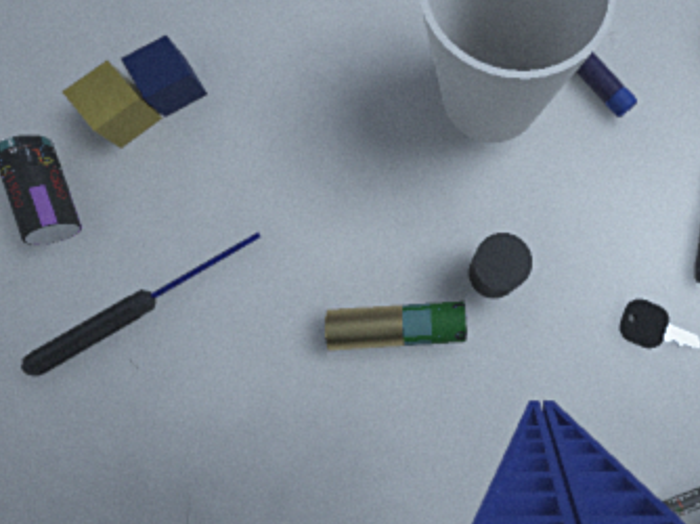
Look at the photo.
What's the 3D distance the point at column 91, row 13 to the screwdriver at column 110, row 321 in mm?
177
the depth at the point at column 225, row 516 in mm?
318
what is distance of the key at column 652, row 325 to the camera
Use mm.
297
